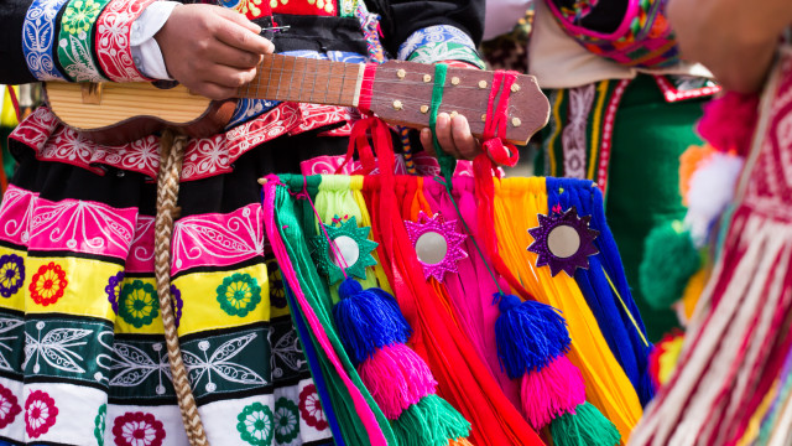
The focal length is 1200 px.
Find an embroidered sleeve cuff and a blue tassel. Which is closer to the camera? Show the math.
Embroidered sleeve cuff: at (439, 46), depth ≈ 156.7 cm
Blue tassel: at (368, 320), depth ≈ 132.1 cm
Comparison: 132.1 < 156.7
Answer: blue tassel
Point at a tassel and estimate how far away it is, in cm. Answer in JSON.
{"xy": [667, 264], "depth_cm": 103.2}
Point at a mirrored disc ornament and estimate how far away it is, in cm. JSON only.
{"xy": [563, 242], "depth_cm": 141.1}
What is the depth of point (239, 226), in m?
1.423
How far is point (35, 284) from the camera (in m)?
1.397
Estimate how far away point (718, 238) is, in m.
1.001
